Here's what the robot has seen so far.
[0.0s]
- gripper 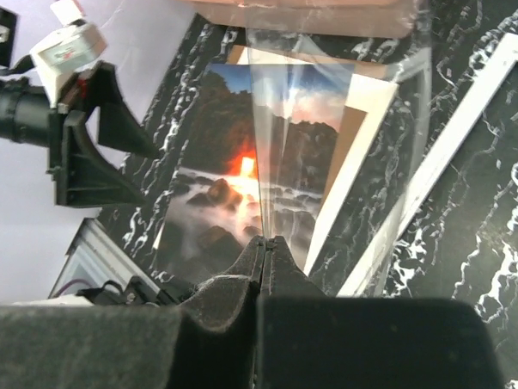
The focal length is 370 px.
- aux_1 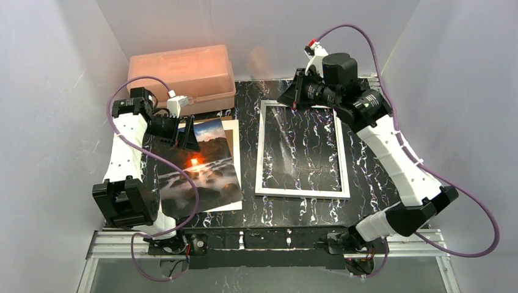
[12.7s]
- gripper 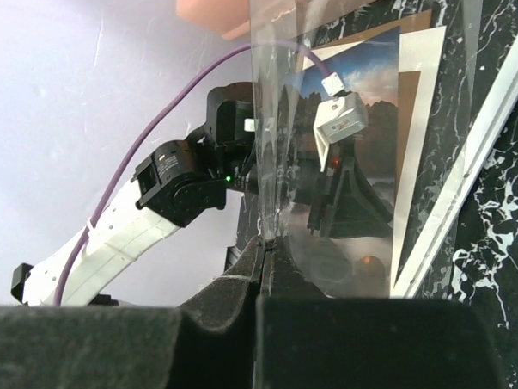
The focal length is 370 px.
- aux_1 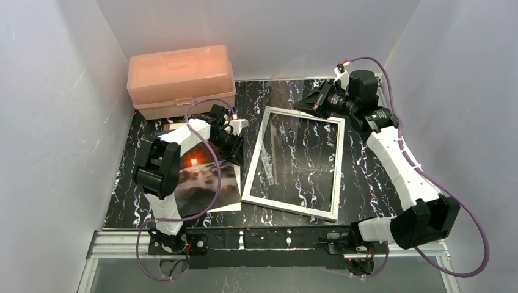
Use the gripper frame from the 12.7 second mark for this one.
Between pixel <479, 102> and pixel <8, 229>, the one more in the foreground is pixel <479, 102>.
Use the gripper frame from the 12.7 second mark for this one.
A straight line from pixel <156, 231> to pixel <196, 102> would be 47.5 cm long.
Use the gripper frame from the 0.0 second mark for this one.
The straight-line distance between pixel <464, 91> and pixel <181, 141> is 49.1 cm.
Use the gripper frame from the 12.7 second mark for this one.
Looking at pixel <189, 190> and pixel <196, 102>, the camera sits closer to pixel <189, 190>.
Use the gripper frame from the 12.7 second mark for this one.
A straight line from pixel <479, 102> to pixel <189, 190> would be 32.3 cm long.
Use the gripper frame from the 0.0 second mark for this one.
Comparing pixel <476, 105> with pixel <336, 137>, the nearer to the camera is pixel <476, 105>.
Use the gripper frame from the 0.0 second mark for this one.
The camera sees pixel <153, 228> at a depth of 72.1 cm.
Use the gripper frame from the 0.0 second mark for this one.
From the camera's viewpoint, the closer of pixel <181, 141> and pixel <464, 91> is pixel <464, 91>.
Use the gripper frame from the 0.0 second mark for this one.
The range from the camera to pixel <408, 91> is 49.8 cm.
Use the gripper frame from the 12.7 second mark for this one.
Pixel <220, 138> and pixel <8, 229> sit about 57.2 cm from each other.
